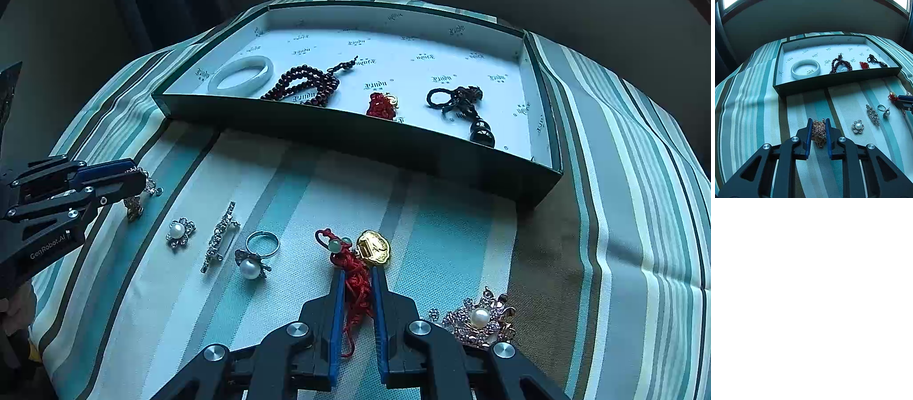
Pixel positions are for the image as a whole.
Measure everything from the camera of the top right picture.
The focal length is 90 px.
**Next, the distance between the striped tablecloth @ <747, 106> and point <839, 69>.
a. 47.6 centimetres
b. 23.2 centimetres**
b

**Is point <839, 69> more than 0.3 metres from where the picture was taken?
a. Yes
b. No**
b

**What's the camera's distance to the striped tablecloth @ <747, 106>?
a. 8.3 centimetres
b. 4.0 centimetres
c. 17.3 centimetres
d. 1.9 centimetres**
c

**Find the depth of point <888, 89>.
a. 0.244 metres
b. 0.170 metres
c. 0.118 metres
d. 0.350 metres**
b

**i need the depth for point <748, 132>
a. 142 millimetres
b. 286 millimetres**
a

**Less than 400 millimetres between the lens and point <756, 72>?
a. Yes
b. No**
a

